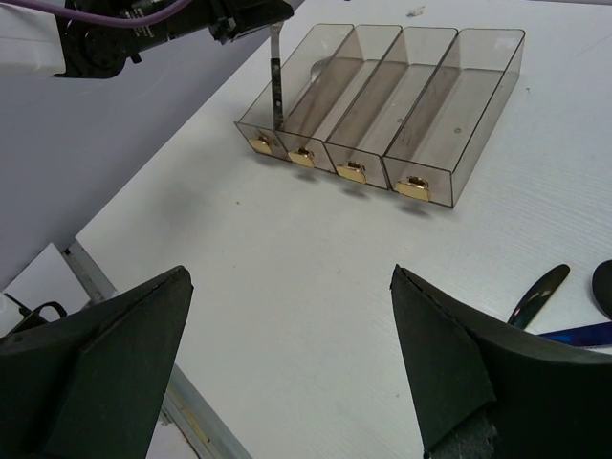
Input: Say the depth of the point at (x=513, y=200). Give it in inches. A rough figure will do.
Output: Close to 16 in.
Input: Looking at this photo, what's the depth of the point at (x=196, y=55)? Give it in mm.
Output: Somewhere near 704 mm.
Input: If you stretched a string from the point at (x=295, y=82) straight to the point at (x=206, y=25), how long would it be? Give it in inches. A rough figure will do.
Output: Just about 8 in.
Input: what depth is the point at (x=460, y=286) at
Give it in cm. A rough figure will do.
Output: The camera is 37 cm from the point at (x=460, y=286).
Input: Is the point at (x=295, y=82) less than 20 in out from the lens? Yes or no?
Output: No.
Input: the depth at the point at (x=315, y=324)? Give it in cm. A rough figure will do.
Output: Estimated at 41 cm.
